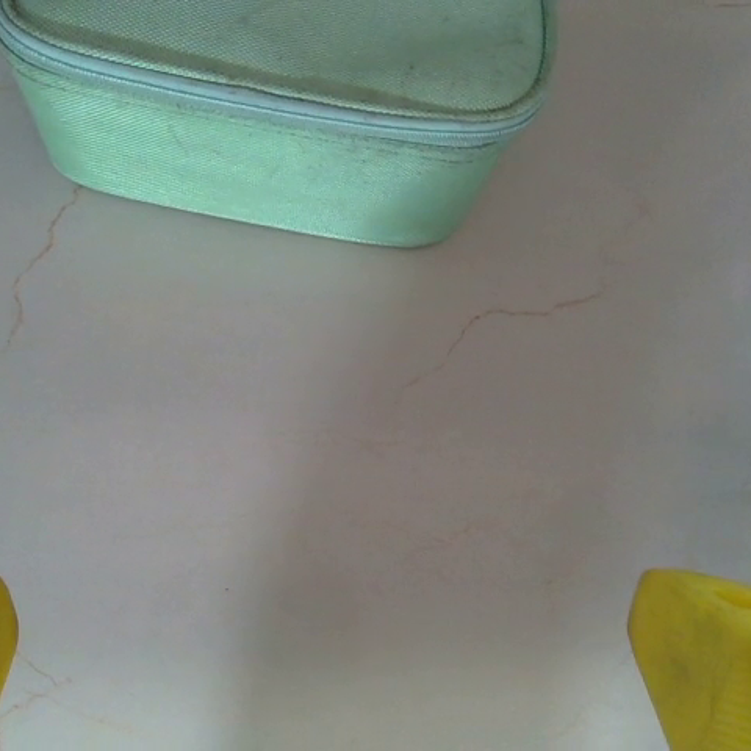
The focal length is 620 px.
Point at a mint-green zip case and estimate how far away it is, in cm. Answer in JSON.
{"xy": [357, 121], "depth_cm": 23.1}
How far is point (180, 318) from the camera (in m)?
0.292
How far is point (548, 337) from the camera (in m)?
0.309
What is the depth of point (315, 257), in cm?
30.9
